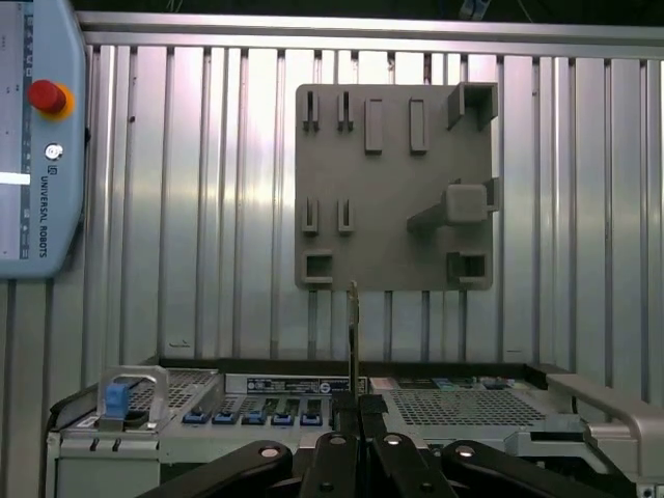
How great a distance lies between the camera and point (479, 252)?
0.392 meters

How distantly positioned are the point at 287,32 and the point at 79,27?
0.215 metres

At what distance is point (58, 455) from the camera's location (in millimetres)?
259

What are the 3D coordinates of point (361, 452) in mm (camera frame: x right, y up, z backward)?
(9, -59, -122)

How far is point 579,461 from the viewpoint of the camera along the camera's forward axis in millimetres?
287

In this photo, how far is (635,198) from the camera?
0.443 metres

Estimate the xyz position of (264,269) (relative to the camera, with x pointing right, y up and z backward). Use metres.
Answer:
(-0.070, -0.015, -0.435)

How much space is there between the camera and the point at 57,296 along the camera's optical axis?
0.430 m

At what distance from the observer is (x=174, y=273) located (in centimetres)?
43.3

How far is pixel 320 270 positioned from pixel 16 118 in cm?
33.8

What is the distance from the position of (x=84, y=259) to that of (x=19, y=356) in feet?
0.398

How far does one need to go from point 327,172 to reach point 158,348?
0.255 metres

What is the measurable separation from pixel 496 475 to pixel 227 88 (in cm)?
44.1

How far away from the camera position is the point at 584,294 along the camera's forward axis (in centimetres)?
43.7

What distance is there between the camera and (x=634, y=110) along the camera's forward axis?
0.447m

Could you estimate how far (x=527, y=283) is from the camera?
0.437 meters

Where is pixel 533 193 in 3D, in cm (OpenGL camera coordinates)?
(22.0, 6.7, -44.2)

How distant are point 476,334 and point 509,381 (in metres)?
0.055
